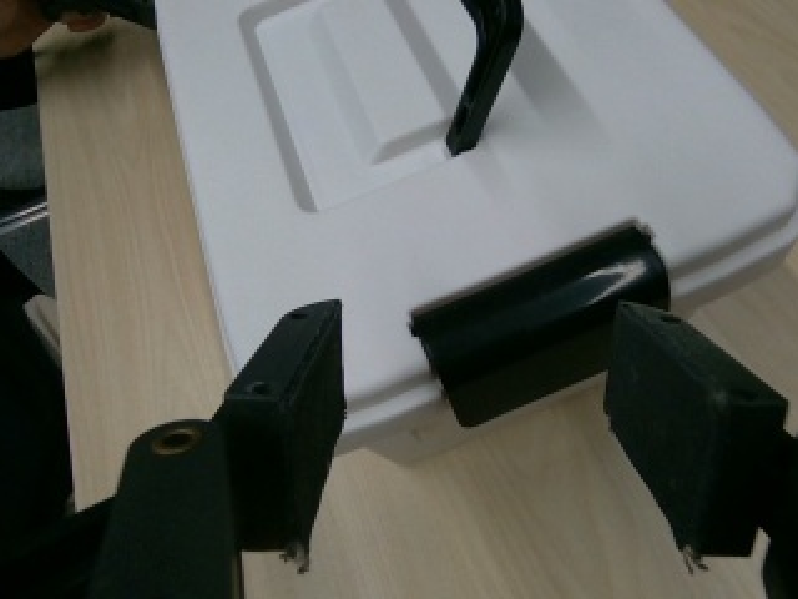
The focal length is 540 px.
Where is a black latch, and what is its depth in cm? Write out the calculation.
Location: (517, 340)
Edges: (437, 373), (667, 276)
Size in the image = sqrt((667 - 437)^2 + (373 - 276)^2) = 250 px
Actual size: about 6.7 cm
Distance = focal length * actual size / size in the image = 540 * 6.7 / 250 = 14.5 cm
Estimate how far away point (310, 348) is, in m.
0.083
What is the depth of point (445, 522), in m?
0.262
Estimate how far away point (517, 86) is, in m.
0.179
